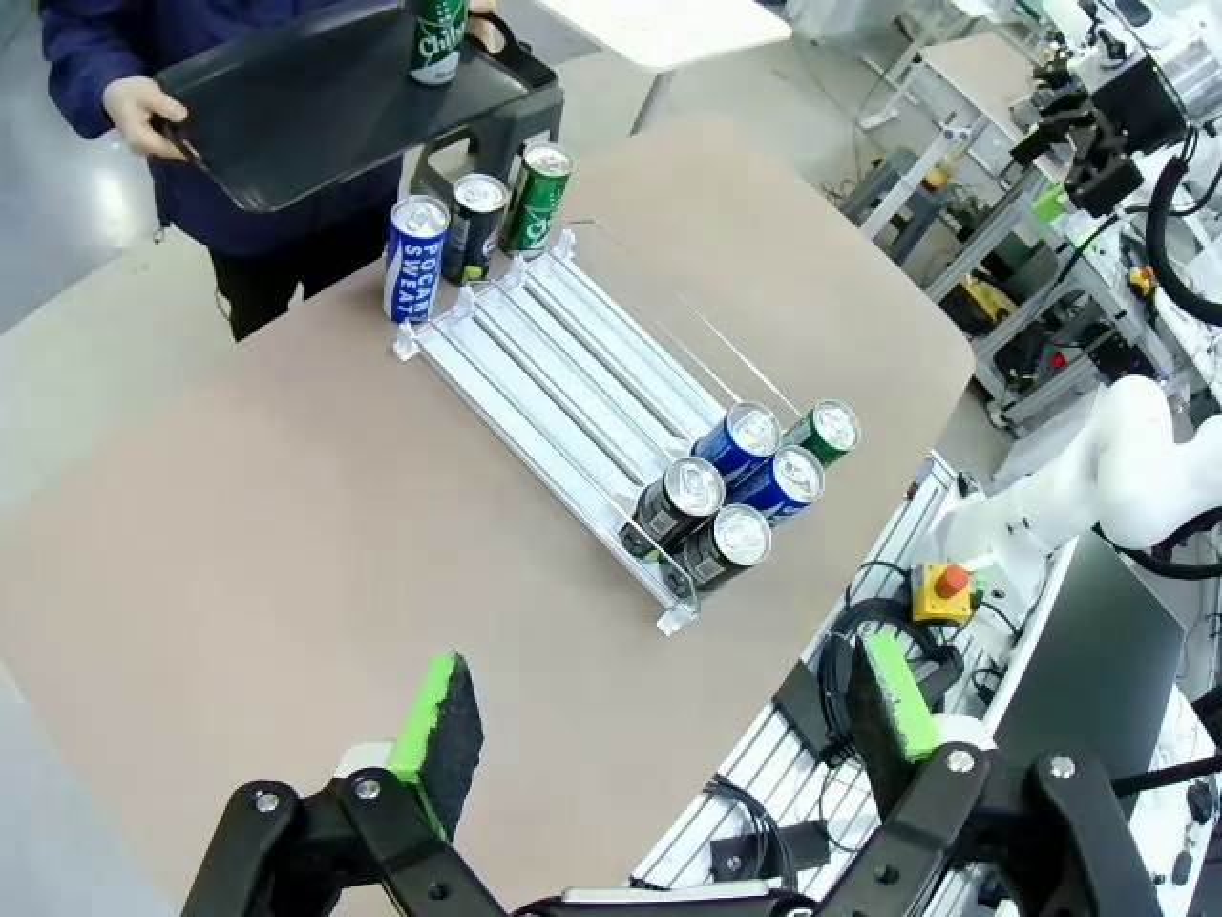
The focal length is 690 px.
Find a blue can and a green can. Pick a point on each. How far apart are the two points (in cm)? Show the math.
Blue can: pixel (739, 444), depth ≈ 55.5 cm
Green can: pixel (545, 172), depth ≈ 63.0 cm
Offset in the image plane ≈ 31.6 cm
Depth offset = 63.0 − 55.5 = 7.5 cm
Straight-line distance = √(offset in the image plane² + depth offset²) = √(31.6² + 7.5²) = 32.5 cm
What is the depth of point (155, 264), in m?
1.52
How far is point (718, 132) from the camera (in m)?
0.99
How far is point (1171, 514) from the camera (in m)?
0.60
